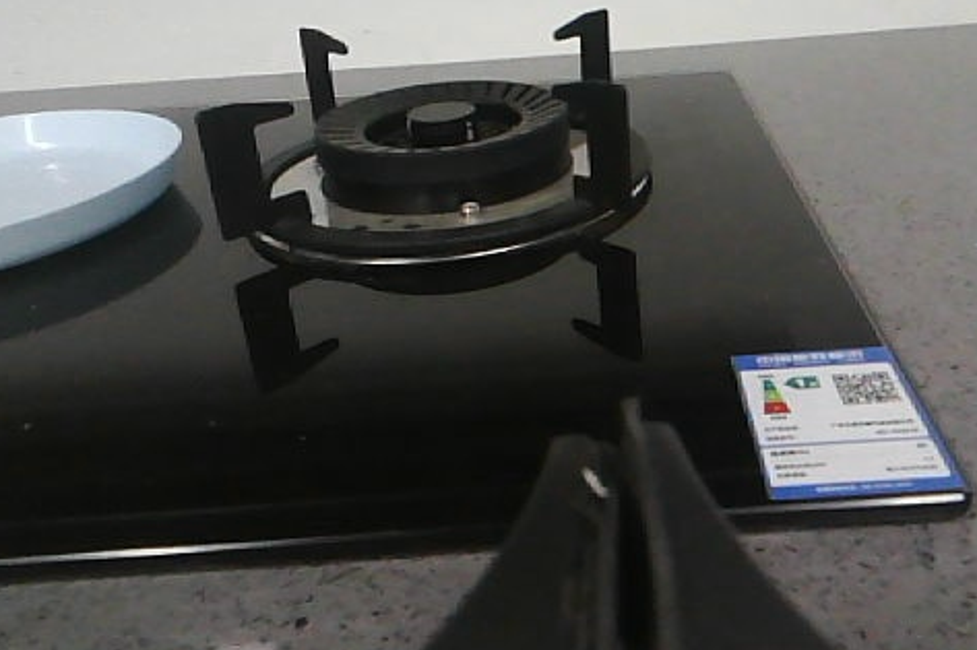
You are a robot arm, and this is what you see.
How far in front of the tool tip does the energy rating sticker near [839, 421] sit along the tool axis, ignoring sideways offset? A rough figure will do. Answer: around 13 cm
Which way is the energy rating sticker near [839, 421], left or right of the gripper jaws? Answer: right
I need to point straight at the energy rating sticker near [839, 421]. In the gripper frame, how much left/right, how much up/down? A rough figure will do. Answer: 6 cm right, then 7 cm down
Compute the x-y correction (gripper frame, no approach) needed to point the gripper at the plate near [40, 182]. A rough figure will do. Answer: 26 cm left, then 7 cm down
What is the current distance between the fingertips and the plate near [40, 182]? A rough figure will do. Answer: around 45 cm
